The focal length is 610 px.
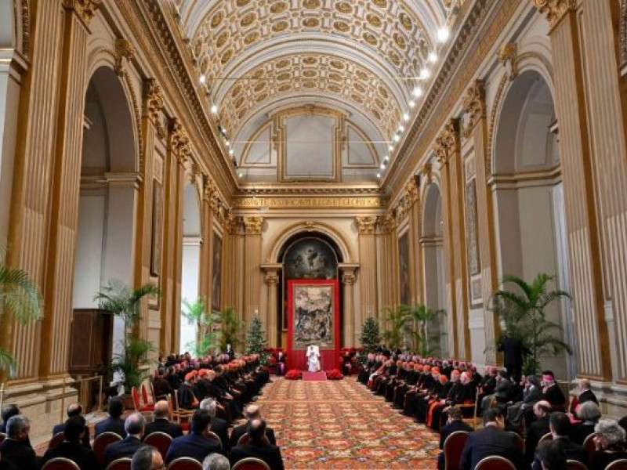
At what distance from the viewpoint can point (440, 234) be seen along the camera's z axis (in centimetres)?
1975

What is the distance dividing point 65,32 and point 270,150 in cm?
1933

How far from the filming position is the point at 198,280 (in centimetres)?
1953

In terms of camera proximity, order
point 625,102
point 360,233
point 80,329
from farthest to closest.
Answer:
point 360,233, point 80,329, point 625,102

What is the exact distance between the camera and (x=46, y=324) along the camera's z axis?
7.97 meters

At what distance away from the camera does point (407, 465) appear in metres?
7.11

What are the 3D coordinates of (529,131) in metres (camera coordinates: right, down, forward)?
(4.39, -2.10, 12.31)

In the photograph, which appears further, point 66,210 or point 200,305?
point 200,305

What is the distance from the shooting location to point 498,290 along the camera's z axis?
12.1 meters

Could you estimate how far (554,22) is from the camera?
917 cm

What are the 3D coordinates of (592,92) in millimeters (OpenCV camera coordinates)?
(3741, -1905, 8102)

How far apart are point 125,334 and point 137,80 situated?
5.38m

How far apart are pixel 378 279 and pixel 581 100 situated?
18.7 meters

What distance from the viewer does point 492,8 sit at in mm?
11852

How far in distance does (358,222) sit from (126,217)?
16164mm

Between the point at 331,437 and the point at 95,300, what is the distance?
520 cm

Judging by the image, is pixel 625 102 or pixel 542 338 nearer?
pixel 625 102

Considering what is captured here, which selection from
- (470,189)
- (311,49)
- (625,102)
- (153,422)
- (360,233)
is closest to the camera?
(153,422)

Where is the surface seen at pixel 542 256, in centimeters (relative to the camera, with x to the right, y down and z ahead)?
(459, 43, 1212)

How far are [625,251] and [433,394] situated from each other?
4.78 m

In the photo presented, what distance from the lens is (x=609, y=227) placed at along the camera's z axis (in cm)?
768

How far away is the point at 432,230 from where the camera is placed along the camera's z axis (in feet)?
65.3

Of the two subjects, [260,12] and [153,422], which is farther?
[260,12]
